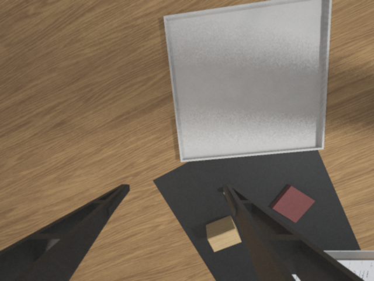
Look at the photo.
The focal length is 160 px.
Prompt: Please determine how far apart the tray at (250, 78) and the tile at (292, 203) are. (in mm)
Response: 271 mm.

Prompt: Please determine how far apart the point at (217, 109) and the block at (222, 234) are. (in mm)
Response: 245 mm.

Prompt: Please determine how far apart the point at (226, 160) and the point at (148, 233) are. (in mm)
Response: 249 mm.

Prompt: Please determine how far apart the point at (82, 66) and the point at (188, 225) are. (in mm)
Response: 397 mm.

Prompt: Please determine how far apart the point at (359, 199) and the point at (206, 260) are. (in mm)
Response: 359 mm.

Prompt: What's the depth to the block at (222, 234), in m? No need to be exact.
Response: 0.31 m.

